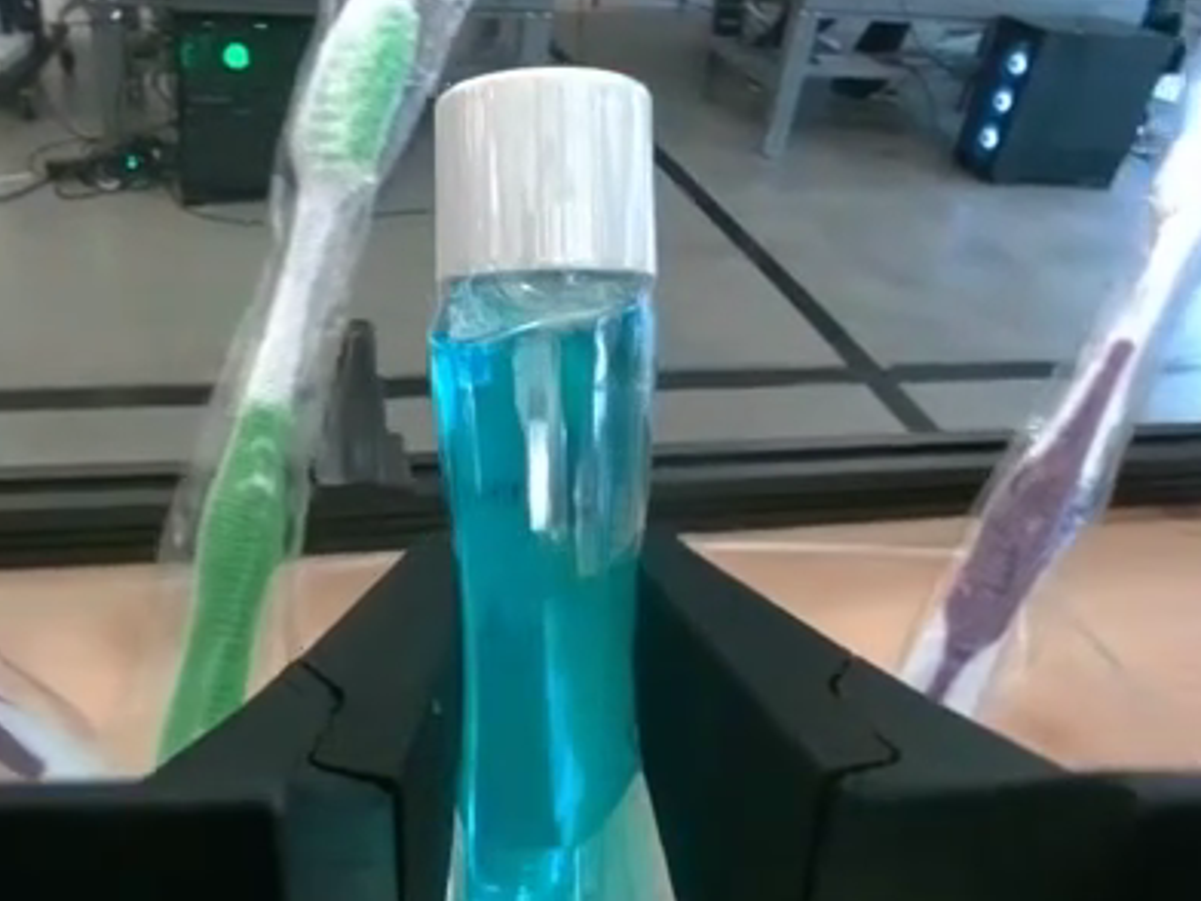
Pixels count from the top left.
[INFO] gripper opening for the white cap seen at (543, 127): 21 millimeters
